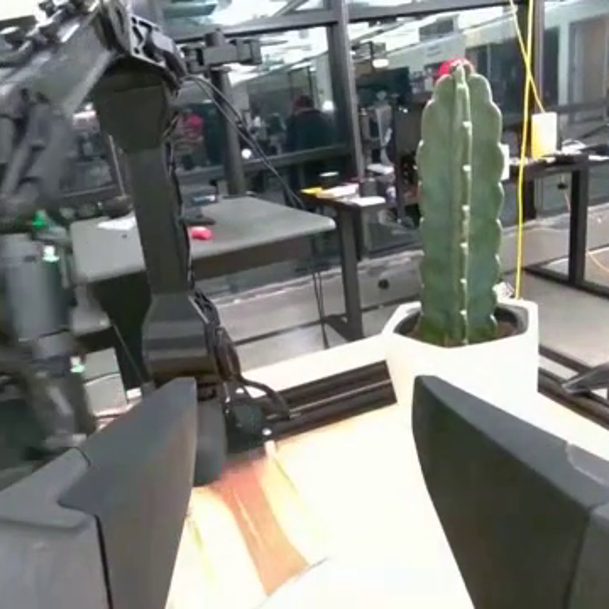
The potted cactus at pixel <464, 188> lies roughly 39.7cm from the fingertips.
